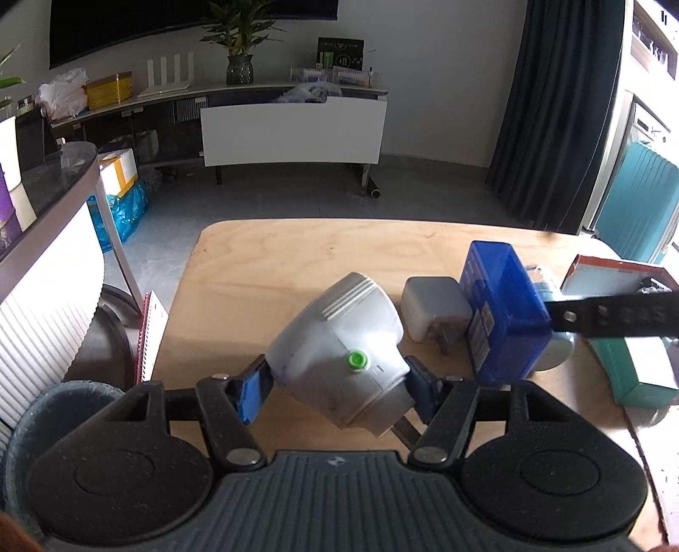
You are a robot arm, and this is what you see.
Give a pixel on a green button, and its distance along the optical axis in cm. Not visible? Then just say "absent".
x=358, y=360, 11.9 centimetres
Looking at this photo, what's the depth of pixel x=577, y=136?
Approximately 85.6 centimetres.
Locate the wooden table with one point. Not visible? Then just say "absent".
x=262, y=271
